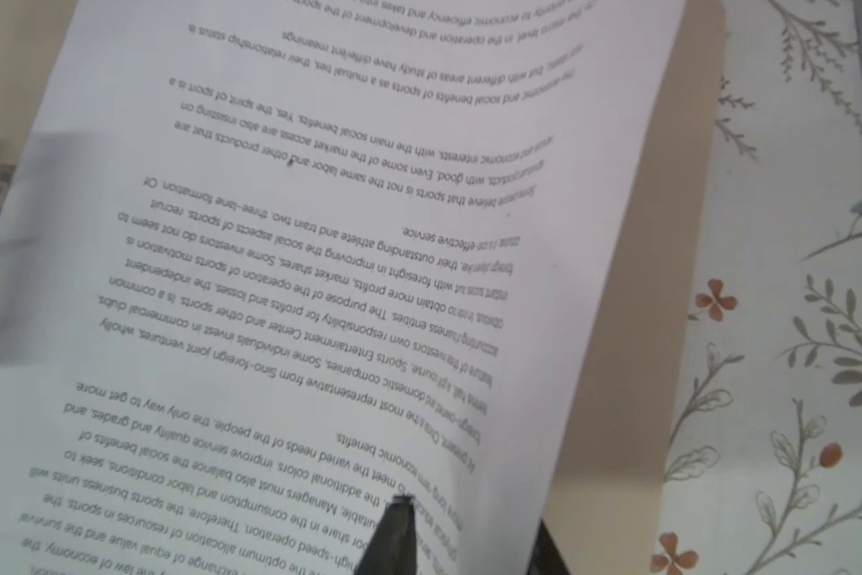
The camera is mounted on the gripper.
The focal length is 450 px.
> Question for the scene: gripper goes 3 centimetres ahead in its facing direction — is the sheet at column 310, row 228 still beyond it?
yep
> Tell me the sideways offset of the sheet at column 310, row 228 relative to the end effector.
left: 4.7 centimetres
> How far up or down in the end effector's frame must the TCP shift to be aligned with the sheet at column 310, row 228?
up: 3.4 centimetres
